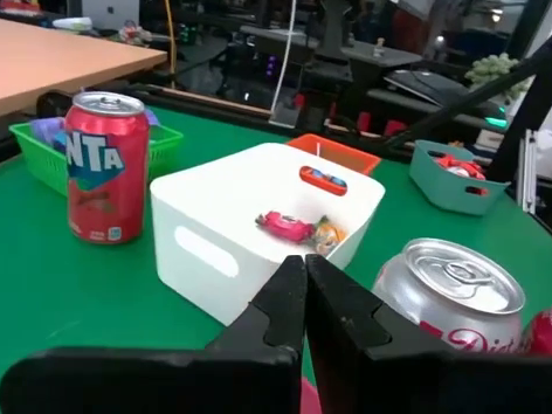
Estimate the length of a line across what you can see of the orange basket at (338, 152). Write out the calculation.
Physical size ≈ 11.4 cm
Edge pixels: (298, 138), (375, 167)
Size in the image = √((375 - 298)² + (167 - 138)²) = 82 px
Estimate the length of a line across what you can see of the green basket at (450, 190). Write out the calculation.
Physical size ≈ 14.4 cm
Edge pixels: (409, 169), (504, 190)
Size in the image = √((504 - 409)² + (190 - 169)²) = 97 px
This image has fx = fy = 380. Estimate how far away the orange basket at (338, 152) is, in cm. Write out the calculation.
Depth = focal length × physical size / size in the image = 380 × 11.4 / 82 = 52.8 cm
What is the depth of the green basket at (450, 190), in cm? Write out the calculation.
Depth = focal length × physical size / size in the image = 380 × 14.4 / 97 = 56.4 cm
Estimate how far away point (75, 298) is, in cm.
28.1
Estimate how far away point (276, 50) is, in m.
1.128
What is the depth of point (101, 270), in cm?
31.3
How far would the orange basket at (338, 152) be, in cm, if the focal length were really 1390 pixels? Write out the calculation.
Depth = focal length × physical size / size in the image = 1390 × 11.4 / 82 = 193.2 cm
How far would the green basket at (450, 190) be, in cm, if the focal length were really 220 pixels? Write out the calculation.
Depth = focal length × physical size / size in the image = 220 × 14.4 / 97 = 32.7 cm
